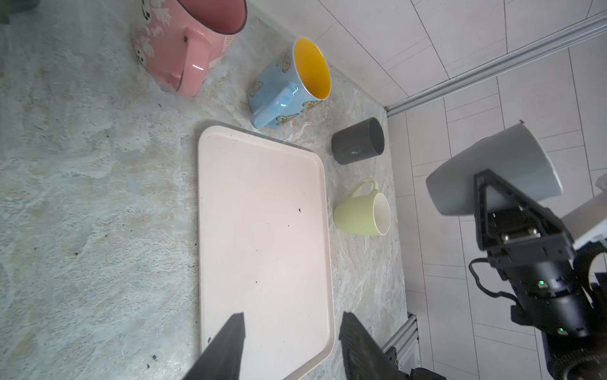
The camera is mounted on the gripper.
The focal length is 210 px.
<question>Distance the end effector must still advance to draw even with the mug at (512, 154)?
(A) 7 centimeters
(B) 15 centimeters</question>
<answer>B</answer>
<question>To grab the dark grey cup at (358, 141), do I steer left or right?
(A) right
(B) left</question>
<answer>A</answer>
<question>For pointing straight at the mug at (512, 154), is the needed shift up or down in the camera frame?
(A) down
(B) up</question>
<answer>B</answer>
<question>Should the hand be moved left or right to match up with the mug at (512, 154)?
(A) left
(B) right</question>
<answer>B</answer>
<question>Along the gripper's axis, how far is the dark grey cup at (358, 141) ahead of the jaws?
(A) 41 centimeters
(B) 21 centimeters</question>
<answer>A</answer>
